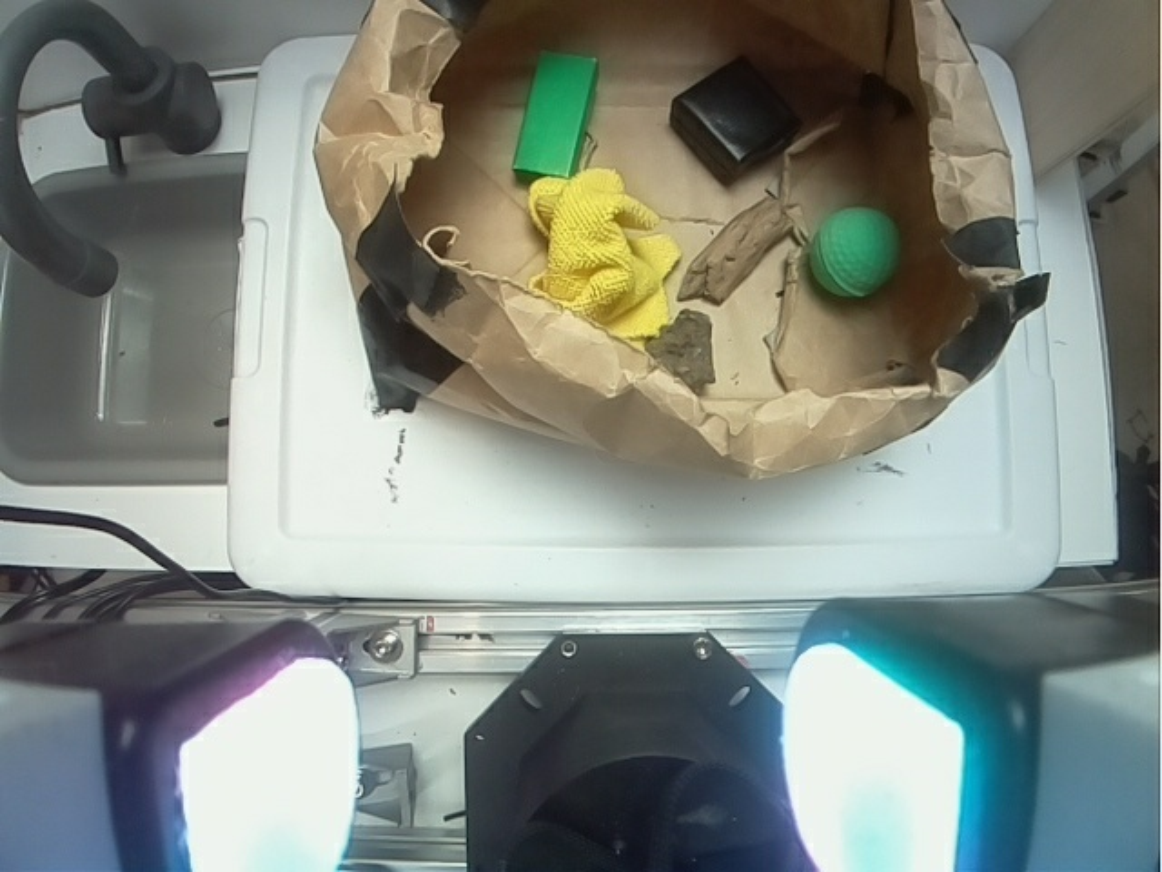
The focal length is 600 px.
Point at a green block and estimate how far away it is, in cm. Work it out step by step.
Position in the image: (551, 144)
Edge pixels: (524, 111), (584, 125)
Span in the image = √((584 - 524)² + (125 - 111)²) = 62 px
Physical span ≈ 3.0 cm
Depth = focal length × physical span / span in the image = 600 × 3.0 / 62 = 29.0 cm
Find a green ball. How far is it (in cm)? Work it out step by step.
Position in the image: (857, 240)
Edge pixels: (810, 252), (899, 252)
Span in the image = 899 - 810 = 89 px
Physical span ≈ 3.9 cm
Depth = focal length × physical span / span in the image = 600 × 3.9 / 89 = 26.3 cm
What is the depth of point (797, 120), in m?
0.278
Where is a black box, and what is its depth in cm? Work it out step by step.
Position in the image: (732, 118)
Edge pixels: (700, 81), (763, 156)
Span in the image = √((763 - 700)² + (156 - 81)²) = 98 px
Physical span ≈ 4.8 cm
Depth = focal length × physical span / span in the image = 600 × 4.8 / 98 = 29.4 cm
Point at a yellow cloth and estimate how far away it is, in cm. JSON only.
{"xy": [603, 273], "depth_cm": 24.4}
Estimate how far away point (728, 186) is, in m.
0.296
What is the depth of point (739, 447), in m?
0.182
